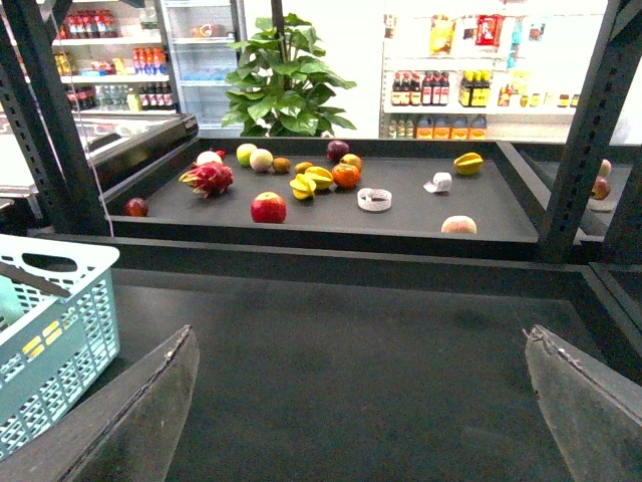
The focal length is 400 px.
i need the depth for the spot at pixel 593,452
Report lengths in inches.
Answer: Roughly 3.1 inches from the viewpoint.
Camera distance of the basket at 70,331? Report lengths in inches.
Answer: 21.0 inches, roughly.
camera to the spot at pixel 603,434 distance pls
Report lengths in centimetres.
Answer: 7.5 centimetres, roughly.
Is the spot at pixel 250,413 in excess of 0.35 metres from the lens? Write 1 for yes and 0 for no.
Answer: 1
